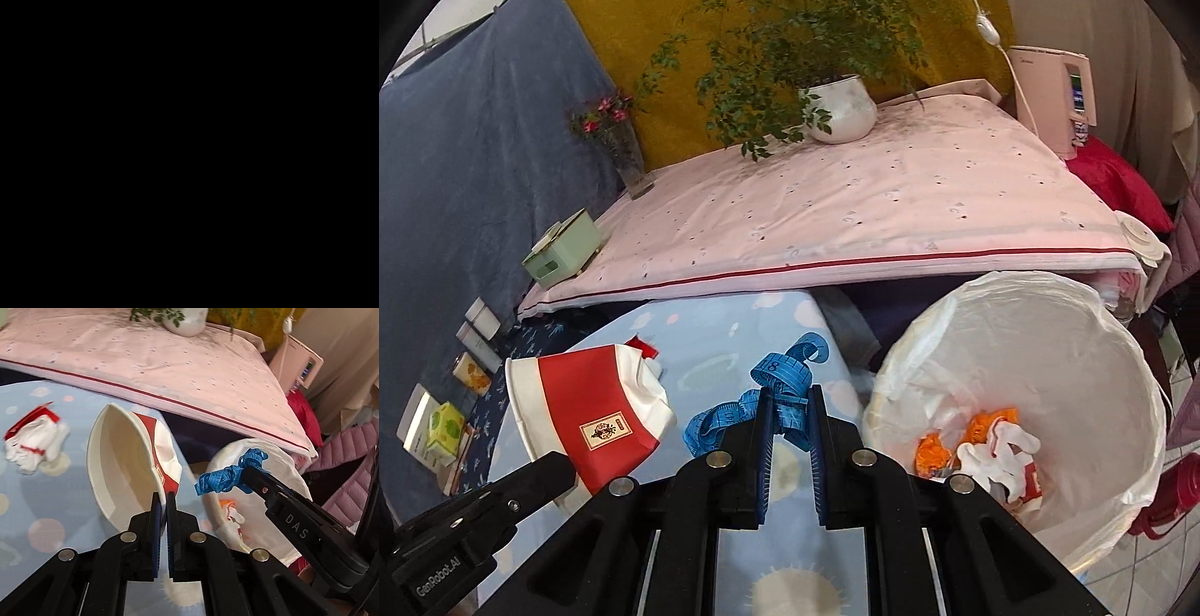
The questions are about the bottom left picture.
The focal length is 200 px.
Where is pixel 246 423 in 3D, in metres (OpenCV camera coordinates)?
(0.123, -0.081, 0.417)

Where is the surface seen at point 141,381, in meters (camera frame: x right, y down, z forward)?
(-0.089, -0.155, 0.358)

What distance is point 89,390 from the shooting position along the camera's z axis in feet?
1.13

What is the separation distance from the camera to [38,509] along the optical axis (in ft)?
0.65

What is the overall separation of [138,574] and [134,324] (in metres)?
0.72

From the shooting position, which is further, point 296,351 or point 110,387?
point 296,351

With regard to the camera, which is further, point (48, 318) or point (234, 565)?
point (48, 318)

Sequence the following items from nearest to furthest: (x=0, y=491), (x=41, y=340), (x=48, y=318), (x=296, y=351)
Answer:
(x=0, y=491)
(x=41, y=340)
(x=48, y=318)
(x=296, y=351)

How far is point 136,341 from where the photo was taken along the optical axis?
47.2 centimetres

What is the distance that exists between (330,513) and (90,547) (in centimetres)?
84.9

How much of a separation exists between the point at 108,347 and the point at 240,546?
0.50m

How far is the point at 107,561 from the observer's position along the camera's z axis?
0.203 feet

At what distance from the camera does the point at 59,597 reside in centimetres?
4.2

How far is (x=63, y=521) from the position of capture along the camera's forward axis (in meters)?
0.20

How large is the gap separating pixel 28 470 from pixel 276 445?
1.588 feet

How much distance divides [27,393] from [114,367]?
0.617 feet

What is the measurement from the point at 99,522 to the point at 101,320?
0.64 metres

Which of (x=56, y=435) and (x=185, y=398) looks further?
(x=185, y=398)

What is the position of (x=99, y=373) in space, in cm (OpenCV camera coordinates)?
(-17.0, -16.9, 33.0)

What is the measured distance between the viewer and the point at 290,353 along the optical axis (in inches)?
25.45

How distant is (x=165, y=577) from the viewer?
0.22 m

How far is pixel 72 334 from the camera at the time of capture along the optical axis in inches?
15.59

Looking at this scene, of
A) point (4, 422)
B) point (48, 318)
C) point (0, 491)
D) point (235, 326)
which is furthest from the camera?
point (235, 326)
